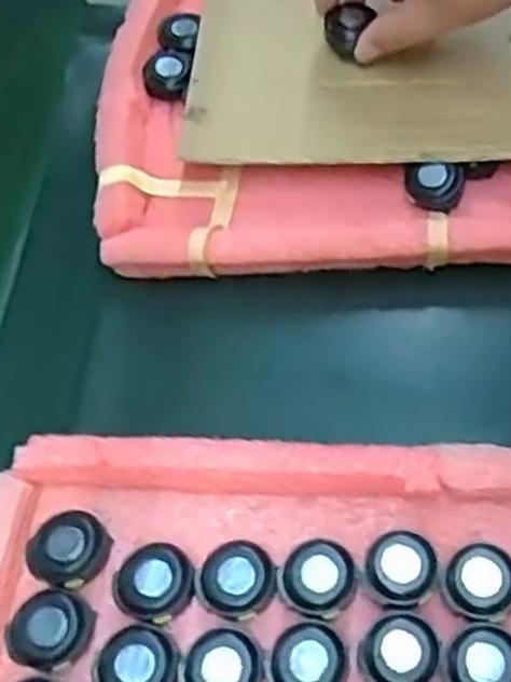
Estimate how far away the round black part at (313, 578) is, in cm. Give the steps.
Opposite edges: (317, 538), (317, 617)
Real size ≈ 3.1 cm
Size in the image = 617 - 538 = 79 px
Focal length ≈ 830 px
Distance from the camera = focal length × real size / size in the image = 830 × 3.1 / 79 = 32.6 cm
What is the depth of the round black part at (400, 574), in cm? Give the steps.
Opposite edges: (400, 530), (400, 607)
Real size ≈ 3.0 cm
Size in the image = 607 - 530 = 77 px
Distance from the camera = focal length × real size / size in the image = 830 × 3.0 / 77 = 32.3 cm
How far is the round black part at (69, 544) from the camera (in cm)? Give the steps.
Opposite edges: (26, 549), (110, 549)
Real size ≈ 3.4 cm
Size in the image = 110 - 26 = 84 px
Distance from the camera = focal length × real size / size in the image = 830 × 3.4 / 84 = 33.6 cm
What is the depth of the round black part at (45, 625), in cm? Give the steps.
Opposite edges: (6, 630), (92, 630)
Real size ≈ 3.3 cm
Size in the image = 92 - 6 = 86 px
Distance from the camera = focal length × real size / size in the image = 830 × 3.3 / 86 = 31.8 cm
